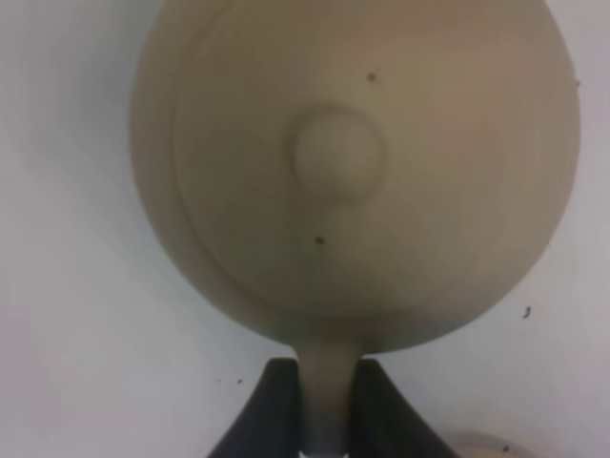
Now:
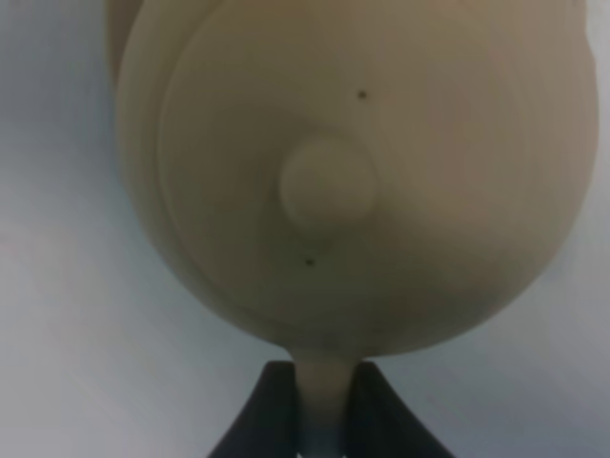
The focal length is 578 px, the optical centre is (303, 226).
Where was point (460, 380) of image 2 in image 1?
out of view
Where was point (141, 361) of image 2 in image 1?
out of view
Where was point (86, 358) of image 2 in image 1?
out of view
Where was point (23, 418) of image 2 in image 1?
out of view
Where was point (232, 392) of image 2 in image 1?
out of view
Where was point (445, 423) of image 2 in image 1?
out of view
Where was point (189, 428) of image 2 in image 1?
out of view
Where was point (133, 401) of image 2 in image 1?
out of view
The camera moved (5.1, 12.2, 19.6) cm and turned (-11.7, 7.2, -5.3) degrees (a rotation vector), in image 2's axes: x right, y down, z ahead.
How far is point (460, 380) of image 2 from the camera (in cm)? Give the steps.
Match in image 1: out of view, so can't triangulate
Depth ≈ 17.8 cm
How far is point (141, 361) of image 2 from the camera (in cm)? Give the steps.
Match in image 1: out of view, so can't triangulate
Depth ≈ 19.7 cm
